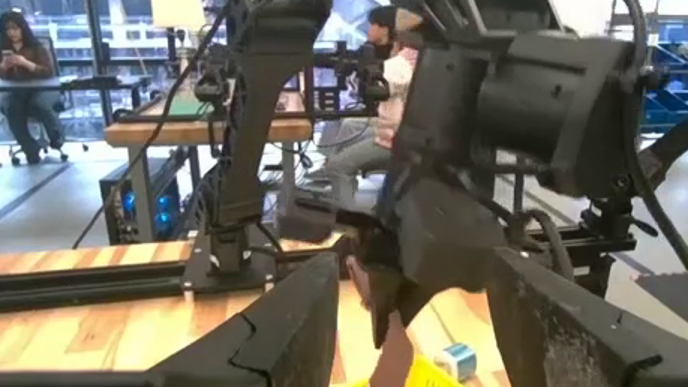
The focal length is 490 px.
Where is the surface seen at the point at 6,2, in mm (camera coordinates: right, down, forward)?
(-2569, -1461, 3803)

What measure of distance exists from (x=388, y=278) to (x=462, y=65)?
0.136m

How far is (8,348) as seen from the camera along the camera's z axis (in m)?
0.578

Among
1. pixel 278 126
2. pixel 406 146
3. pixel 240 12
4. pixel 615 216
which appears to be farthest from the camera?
pixel 278 126

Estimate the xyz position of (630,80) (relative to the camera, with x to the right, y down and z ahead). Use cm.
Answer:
(13.4, -5.3, 21.7)

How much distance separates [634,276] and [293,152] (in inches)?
72.22

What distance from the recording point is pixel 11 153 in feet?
13.648

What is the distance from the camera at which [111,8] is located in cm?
390.4

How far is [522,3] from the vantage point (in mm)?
269

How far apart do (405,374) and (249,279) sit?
378 mm

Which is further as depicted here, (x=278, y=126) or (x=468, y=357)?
(x=278, y=126)

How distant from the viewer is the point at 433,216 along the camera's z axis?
0.256 meters

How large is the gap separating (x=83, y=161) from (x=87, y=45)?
3.746ft

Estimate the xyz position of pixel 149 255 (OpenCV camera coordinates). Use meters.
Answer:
(-0.311, 0.099, 0.797)

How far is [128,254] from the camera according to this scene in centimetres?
79.8

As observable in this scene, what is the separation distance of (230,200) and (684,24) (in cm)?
477.3

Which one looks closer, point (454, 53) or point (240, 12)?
point (454, 53)

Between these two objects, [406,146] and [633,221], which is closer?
[406,146]

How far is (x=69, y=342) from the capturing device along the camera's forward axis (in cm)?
58.7

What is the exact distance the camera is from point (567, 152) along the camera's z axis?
218mm

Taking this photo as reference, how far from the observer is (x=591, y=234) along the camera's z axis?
780 mm

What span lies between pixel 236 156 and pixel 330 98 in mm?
1868

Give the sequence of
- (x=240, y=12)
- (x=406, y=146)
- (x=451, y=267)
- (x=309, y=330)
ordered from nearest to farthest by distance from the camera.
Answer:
(x=309, y=330) → (x=451, y=267) → (x=406, y=146) → (x=240, y=12)
